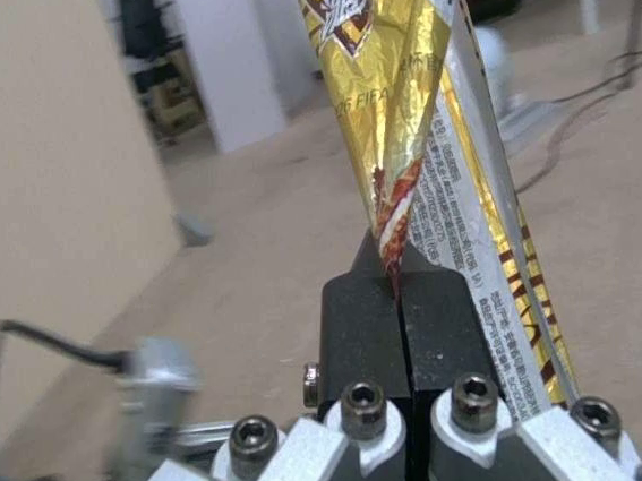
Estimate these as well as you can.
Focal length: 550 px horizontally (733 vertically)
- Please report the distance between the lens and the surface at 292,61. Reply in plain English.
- The surface at 292,61 lies at roughly 292 cm from the camera.
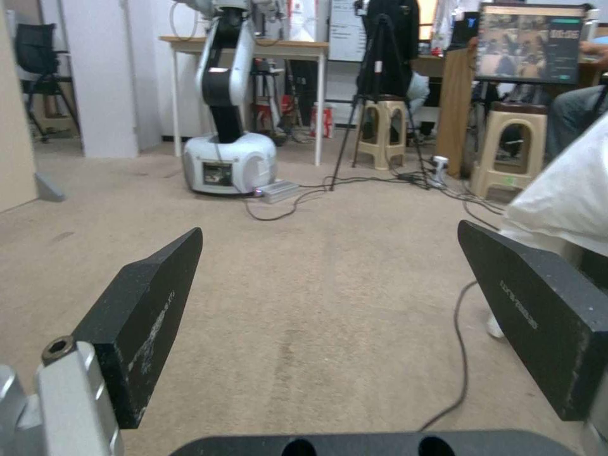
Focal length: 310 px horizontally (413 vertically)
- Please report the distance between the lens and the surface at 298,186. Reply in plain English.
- The surface at 298,186 lies at roughly 192 cm from the camera.
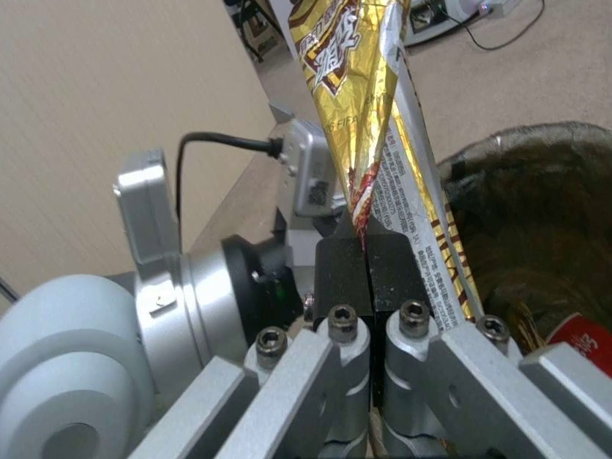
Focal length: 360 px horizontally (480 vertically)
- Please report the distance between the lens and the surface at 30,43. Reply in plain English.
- The surface at 30,43 lies at roughly 119 cm from the camera.
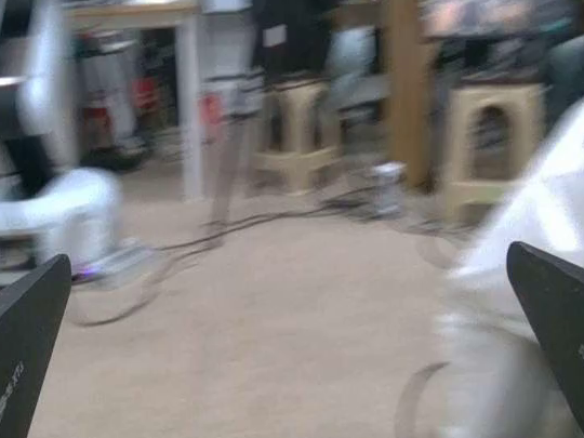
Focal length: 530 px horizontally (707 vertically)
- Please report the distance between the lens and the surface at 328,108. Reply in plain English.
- The surface at 328,108 lies at roughly 252 cm from the camera.
